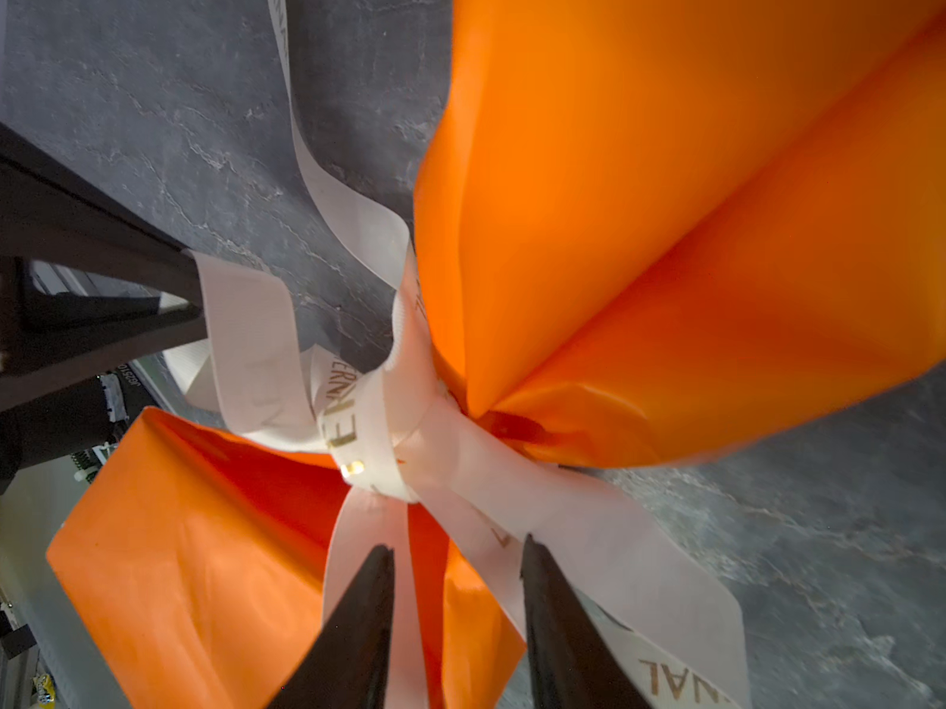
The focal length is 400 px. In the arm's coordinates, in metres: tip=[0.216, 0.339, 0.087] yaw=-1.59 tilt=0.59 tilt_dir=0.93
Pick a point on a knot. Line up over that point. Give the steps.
Knot: pixel (369, 440)
Going straight down, the gripper lands at: (455, 564)
Error right in the image: about -0.021 m
Error up in the image: about 0.028 m
Image right, in the arm's axes = (cos(yaw), sin(yaw)) = (cos(-1.59), sin(-1.59)) = (-0.019, -1.000)
Image up, in the arm's axes = (-sin(yaw), cos(yaw)) = (1.000, -0.019)
Move = error right * image right + error up * image up = -0.021 * (-0.019, -1.000) + 0.028 * (1.000, -0.019) = (0.028, 0.020) m
Goal = tip + move = (0.216, 0.339) + (0.028, 0.020) = (0.244, 0.359) m
Length of the move = sqrt(0.028^2 + 0.020^2) = 0.034 m
Lined up before the move (within 0.02 m)? 0.034 >= 0.02, so no
